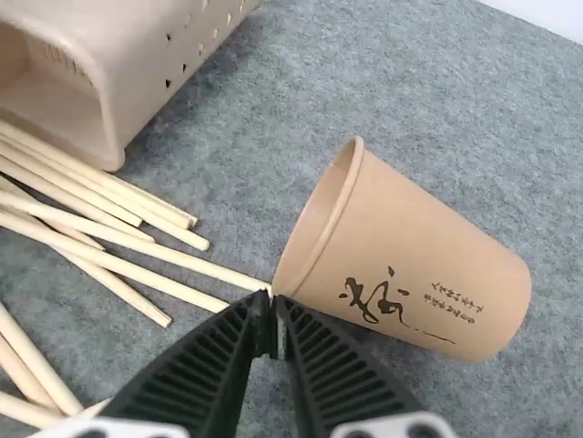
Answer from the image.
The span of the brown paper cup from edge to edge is 5 cm.
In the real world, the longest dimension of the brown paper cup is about 9 cm.
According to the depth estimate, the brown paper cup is 13 cm from the camera.
